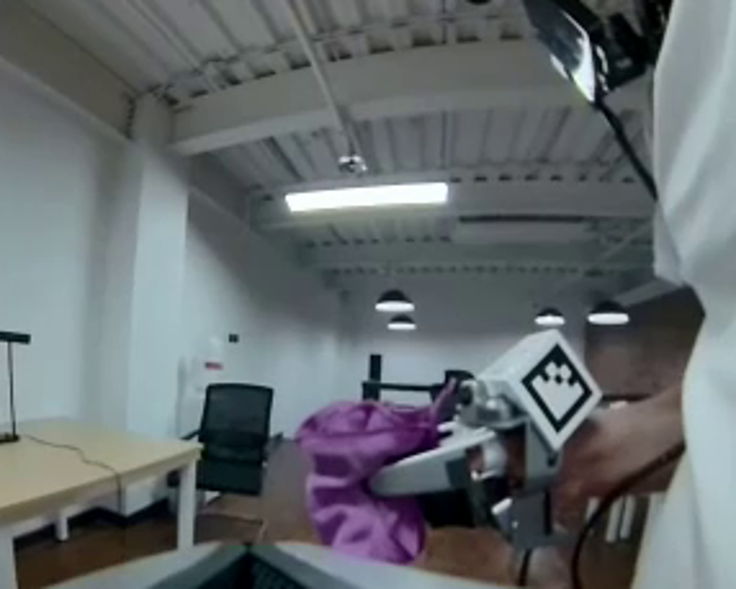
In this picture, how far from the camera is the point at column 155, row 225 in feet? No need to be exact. 7ft
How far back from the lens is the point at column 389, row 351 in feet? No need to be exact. 18ft
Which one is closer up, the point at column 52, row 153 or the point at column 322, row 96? the point at column 52, row 153
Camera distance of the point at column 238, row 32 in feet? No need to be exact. 6ft
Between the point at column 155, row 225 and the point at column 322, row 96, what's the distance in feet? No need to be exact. 4ft
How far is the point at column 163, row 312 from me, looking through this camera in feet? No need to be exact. 7ft
